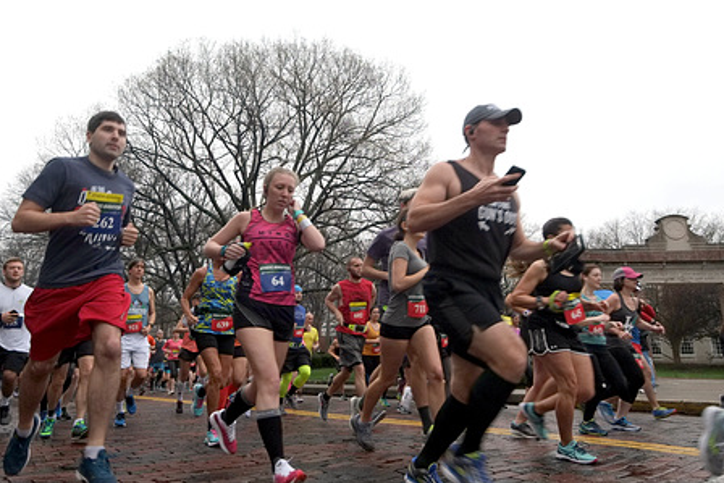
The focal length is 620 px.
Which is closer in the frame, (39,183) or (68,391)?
(39,183)

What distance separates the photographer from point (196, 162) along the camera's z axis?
1131 inches

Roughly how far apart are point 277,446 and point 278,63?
26.2 metres

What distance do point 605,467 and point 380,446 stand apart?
2.02 m

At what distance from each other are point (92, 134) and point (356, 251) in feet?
81.3

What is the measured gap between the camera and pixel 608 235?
54628mm

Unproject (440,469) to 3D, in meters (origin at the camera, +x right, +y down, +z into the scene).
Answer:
(0.43, 1.27, 3.49)

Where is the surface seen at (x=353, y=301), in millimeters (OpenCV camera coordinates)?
(-138, 862, 8963)

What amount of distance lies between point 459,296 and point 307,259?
27256 millimetres

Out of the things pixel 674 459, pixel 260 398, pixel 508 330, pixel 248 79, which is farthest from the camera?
pixel 248 79

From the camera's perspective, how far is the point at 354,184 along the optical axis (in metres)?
28.5

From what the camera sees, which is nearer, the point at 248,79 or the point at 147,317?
the point at 147,317

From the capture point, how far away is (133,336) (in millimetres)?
9094

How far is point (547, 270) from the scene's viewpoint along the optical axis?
511 centimetres

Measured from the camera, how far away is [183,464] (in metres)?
4.86

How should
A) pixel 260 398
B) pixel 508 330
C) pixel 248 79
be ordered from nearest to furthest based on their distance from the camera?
1. pixel 508 330
2. pixel 260 398
3. pixel 248 79

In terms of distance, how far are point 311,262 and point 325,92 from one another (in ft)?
27.4

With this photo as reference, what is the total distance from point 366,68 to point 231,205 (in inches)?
367

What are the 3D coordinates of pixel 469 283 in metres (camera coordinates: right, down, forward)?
(0.56, 0.22, 3.26)

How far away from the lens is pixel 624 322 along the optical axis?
7.95 metres

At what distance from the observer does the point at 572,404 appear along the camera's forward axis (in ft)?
16.3

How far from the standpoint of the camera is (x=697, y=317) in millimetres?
44795

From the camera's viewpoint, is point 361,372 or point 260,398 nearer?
point 260,398
